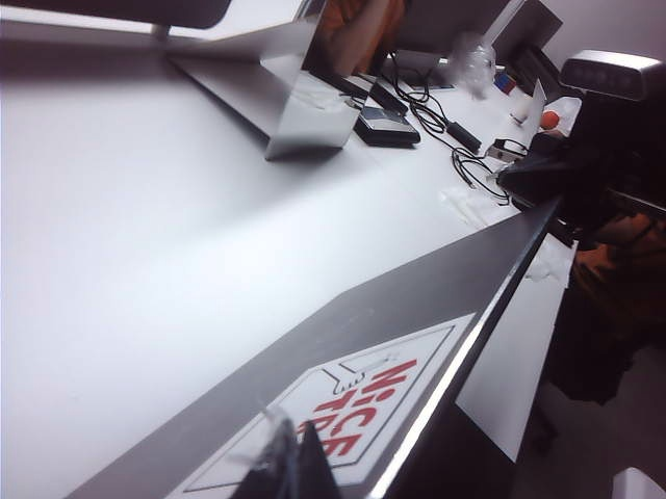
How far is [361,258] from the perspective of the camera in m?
0.580

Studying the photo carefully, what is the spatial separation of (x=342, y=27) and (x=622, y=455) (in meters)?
1.849

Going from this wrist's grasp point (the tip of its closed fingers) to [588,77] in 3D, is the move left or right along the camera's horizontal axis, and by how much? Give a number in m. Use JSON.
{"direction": "right", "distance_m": 0.198}

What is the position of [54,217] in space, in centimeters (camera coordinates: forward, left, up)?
(37.9, 22.9, 2.6)

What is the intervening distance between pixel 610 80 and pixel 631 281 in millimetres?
946

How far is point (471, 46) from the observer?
151.4 cm

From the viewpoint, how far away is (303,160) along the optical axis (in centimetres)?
67.5

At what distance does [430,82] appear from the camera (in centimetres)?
143.5

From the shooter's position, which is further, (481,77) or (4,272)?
(481,77)

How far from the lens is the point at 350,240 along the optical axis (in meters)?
0.594

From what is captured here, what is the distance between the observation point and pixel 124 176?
0.456m

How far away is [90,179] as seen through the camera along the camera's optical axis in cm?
42.8

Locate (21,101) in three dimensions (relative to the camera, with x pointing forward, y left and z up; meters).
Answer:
(0.451, 0.305, 0.143)

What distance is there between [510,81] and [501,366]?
171.1 cm

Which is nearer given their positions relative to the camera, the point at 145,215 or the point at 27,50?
the point at 145,215

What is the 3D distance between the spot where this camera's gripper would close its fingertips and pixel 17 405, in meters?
0.257

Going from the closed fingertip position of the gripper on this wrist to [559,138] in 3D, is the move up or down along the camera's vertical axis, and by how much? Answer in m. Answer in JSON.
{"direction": "up", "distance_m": 0.130}

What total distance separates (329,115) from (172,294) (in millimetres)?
376

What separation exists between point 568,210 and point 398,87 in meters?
0.895

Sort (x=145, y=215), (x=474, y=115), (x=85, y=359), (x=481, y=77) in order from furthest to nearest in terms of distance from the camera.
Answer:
(x=481, y=77)
(x=474, y=115)
(x=145, y=215)
(x=85, y=359)

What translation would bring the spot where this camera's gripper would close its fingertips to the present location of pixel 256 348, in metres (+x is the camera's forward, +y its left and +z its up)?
(0.301, 0.062, -0.044)

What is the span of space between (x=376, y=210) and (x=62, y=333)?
457mm

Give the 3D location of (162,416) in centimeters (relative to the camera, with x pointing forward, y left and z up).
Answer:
(31.5, 11.9, -11.0)

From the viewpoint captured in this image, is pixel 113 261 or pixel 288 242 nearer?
pixel 113 261

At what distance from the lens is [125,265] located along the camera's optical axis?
38.3 centimetres

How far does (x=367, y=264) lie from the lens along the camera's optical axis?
1.895ft

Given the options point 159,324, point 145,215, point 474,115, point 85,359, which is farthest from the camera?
point 474,115
